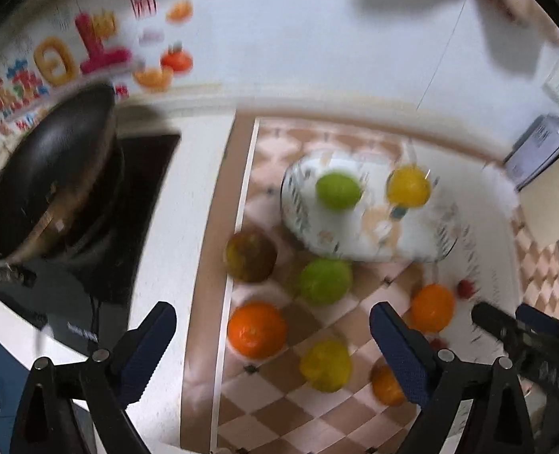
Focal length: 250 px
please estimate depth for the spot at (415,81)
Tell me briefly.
Approximately 32.2 centimeters.
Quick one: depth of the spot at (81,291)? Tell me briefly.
It's 26.9 centimeters away.
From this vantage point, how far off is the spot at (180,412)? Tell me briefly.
Close to 21.9 centimeters.
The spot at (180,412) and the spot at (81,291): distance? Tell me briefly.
Just about 22.6 centimeters.
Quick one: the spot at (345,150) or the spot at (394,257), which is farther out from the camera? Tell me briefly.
The spot at (345,150) is the farther one.
